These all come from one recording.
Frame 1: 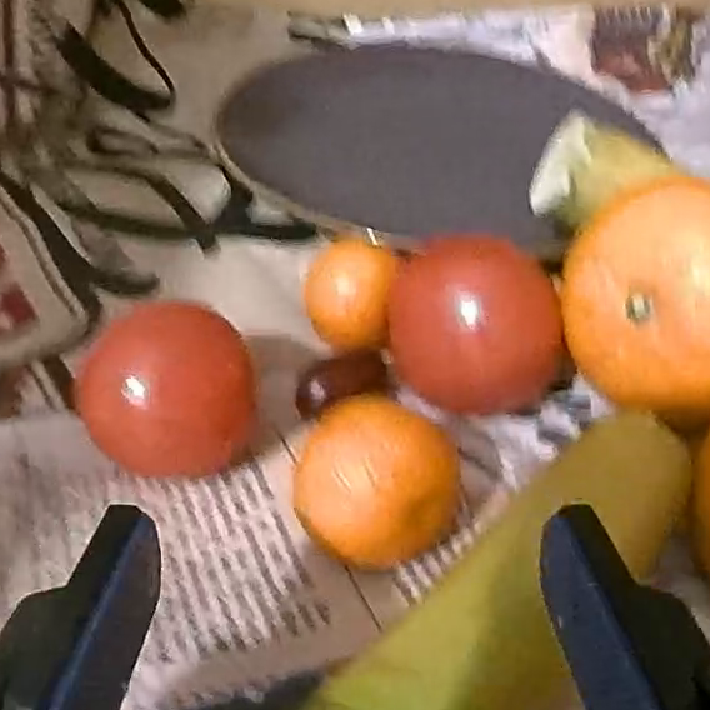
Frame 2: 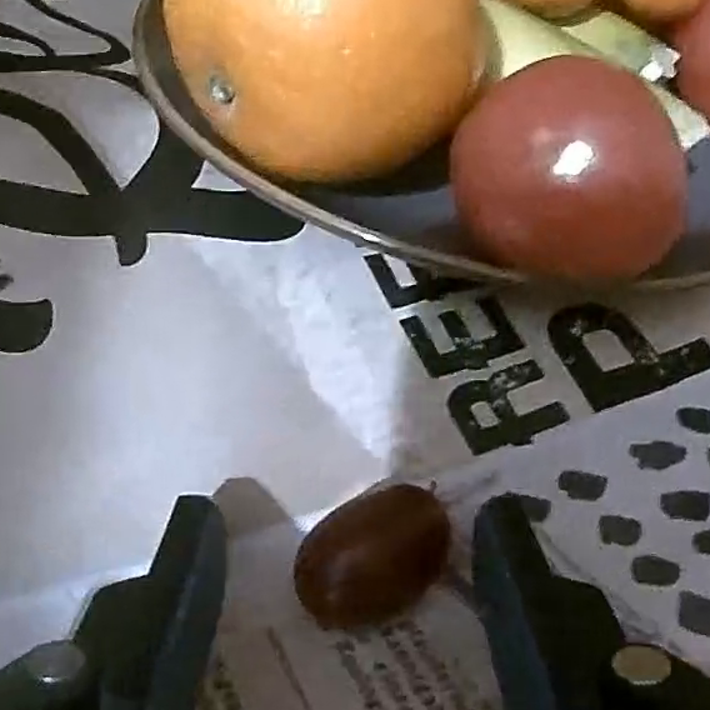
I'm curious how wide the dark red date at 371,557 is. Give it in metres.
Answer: 0.028 metres.
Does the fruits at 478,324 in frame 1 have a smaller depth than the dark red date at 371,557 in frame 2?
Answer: No.
